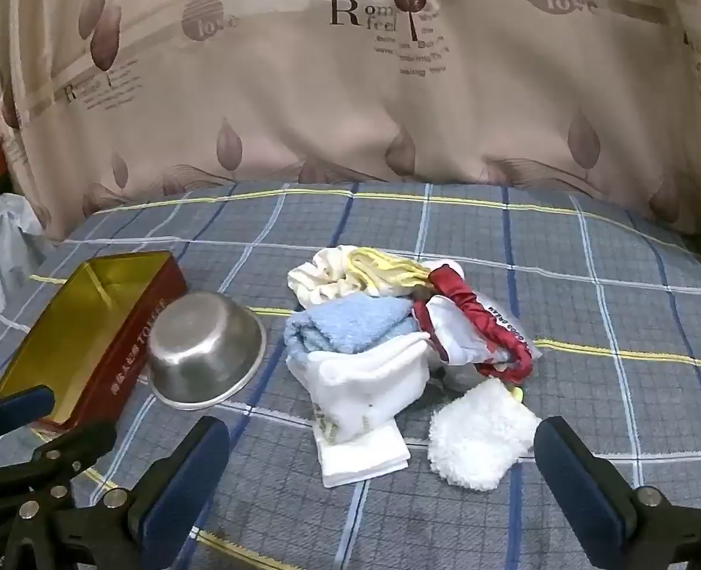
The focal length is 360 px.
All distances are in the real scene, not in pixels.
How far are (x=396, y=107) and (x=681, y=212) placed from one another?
18.02 inches

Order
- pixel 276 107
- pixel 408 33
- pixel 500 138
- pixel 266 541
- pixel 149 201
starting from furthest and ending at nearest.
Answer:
pixel 149 201 → pixel 276 107 → pixel 500 138 → pixel 408 33 → pixel 266 541

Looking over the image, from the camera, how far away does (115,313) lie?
386 millimetres

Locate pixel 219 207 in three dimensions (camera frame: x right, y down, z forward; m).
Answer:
(-0.208, -0.124, 0.540)

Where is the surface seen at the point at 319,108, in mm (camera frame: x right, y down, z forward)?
(-48, -248, 467)

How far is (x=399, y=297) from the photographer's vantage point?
0.295 metres

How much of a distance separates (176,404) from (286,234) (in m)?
0.255

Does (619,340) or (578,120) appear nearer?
(619,340)

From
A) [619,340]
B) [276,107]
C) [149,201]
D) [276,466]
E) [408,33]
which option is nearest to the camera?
[276,466]

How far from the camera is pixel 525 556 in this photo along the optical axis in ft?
0.514

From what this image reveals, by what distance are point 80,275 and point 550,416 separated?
0.561 m

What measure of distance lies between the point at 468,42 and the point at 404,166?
0.650 ft

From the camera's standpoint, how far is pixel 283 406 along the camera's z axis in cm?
27.1

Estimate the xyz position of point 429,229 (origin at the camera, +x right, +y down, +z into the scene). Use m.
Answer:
(0.095, -0.069, 0.432)

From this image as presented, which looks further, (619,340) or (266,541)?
(619,340)

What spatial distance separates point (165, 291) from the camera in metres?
0.363

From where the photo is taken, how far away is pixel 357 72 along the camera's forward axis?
0.420m

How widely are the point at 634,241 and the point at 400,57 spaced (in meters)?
0.378

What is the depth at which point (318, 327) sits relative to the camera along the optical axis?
9.50 inches

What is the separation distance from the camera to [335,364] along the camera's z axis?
20.4 cm

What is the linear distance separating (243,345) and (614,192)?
53.3cm

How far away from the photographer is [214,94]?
48.5cm
